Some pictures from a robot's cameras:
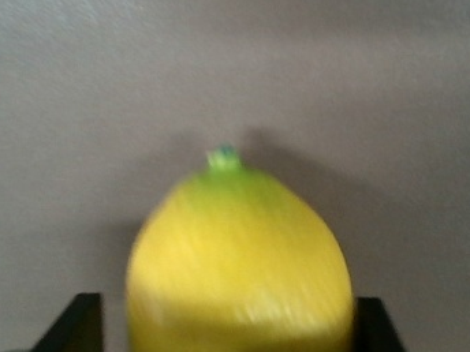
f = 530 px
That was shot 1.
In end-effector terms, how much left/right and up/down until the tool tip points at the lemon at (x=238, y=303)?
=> Shift 0.5 cm to the right and 2.5 cm up.
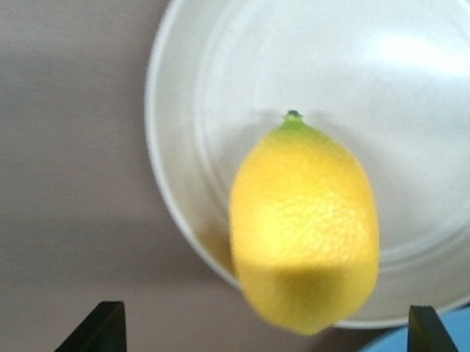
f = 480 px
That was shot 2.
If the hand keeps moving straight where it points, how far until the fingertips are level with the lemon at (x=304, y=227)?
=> It's 1.7 cm.
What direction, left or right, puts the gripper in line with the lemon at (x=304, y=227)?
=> Confirmed: right.
